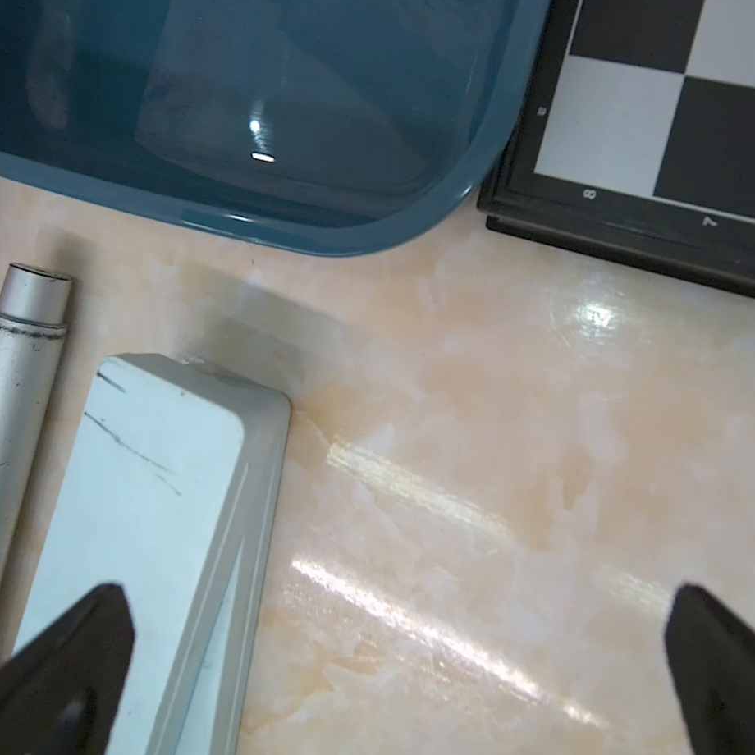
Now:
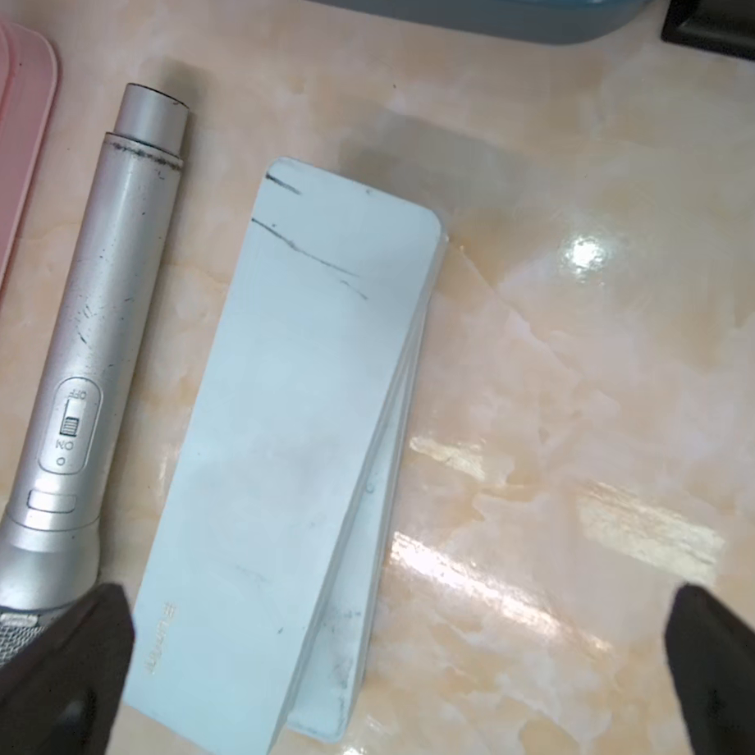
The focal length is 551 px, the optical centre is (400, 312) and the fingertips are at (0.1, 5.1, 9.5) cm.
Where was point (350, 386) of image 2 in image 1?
[164, 575]
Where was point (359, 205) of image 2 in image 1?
[175, 406]
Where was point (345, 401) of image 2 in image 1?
[161, 592]
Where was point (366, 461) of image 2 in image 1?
[185, 646]
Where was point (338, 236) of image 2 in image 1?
[156, 434]
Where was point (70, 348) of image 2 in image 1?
out of view
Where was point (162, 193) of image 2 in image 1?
[39, 362]
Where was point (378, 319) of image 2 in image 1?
[190, 513]
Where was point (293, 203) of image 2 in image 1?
[119, 401]
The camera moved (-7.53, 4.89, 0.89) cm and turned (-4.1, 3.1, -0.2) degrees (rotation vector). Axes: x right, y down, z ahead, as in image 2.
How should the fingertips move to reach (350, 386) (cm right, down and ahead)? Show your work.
Same point in image 1: (164, 575)
Lens distortion: small
Corrected for the turn = (164, 575) rotated by (4.1, -3.1, 0.2) degrees = (135, 533)
Disparity in x = 135 − 350 = -215 px
Pixels from centre = 135 − 400 = -265 px
Depth = (focal length × move right − pixels from centre × move ahead) / disparity = (551 × (-7.53) − (-265) × 0.89) / (-215) = (-4149.03 − (-235.85)) / (-215) = -3913.18 / (-215) = 18.2 cm
Right of the camera ≈ -1.7 cm
Down from the camera ≈ 2.3 cm
From the fingertips = (right, down, depth) − fingertips = (-1.7, 2.3, 18.2) − (0.1, 5.1, 9.5) = (-1.8, -2.8, 8.7) cm
Is that point where the fingertips would close? no
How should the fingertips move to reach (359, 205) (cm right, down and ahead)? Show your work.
Same point in image 1: (175, 406)
Lens distortion: small
Corrected for the turn = (175, 406) rotated by (4.1, -3.1, 0.2) degrees = (142, 367)
Disparity in x = 142 − 359 = -217 px
Pixels from centre = 142 − 400 = -258 px
Depth = (focal length × move right − pixels from centre × move ahead) / disparity = (551 × (-7.53) − (-258) × 0.89) / (-217) = (-4149.03 − (-229.62)) / (-217) = -3919.41 / (-217) = 18.1 cm
Right of the camera ≈ -1.3 cm
Down from the camera ≈ -3.3 cm
From the fingertips = (right, down, depth) − fingertips = (-1.3, -3.3, 18.1) − (0.1, 5.1, 9.5) = (-1.4, -8.4, 8.6) cm
Is that point where the fingertips would close? no
